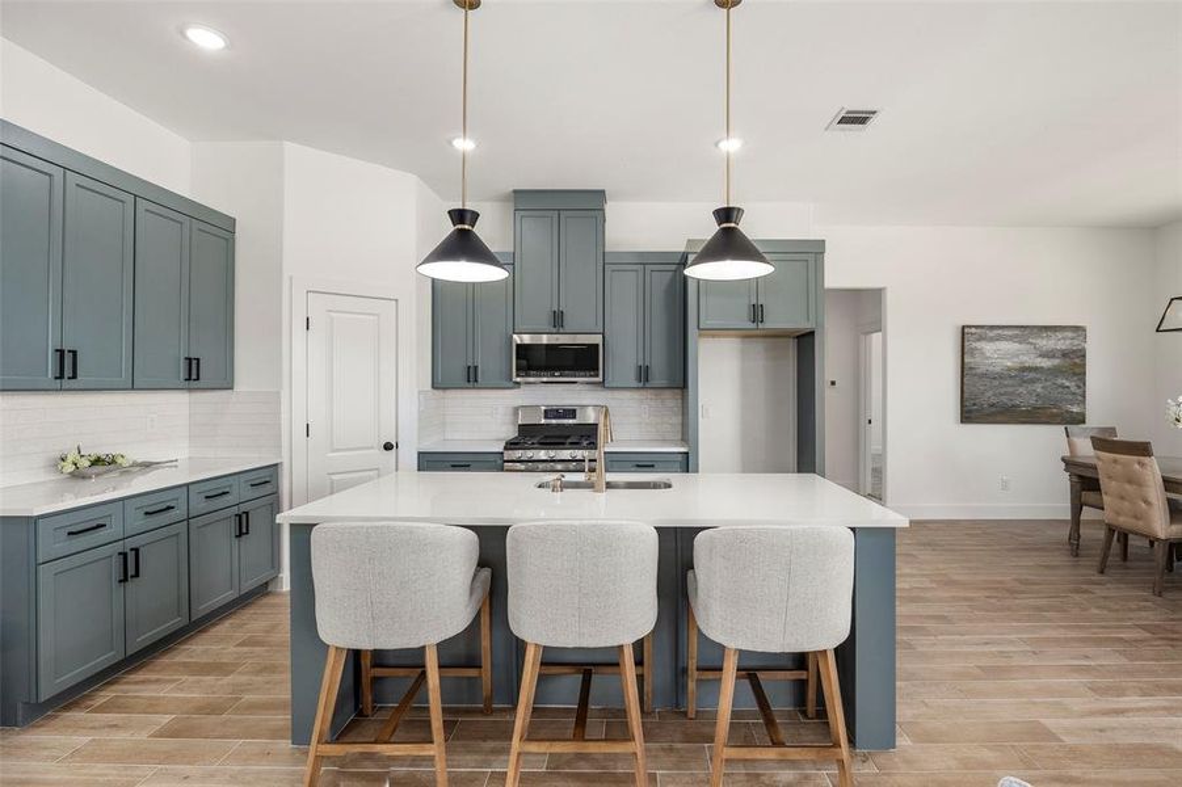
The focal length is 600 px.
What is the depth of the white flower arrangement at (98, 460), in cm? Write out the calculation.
Edges: (55, 464), (131, 459)
Physical size ≈ 37.6 cm
Size in pixels = √((131 - 55)² + (464 - 459)²) = 76 px
Depth = focal length × physical size / size in pixels = 600 × 37.6 / 76 = 296.8 cm
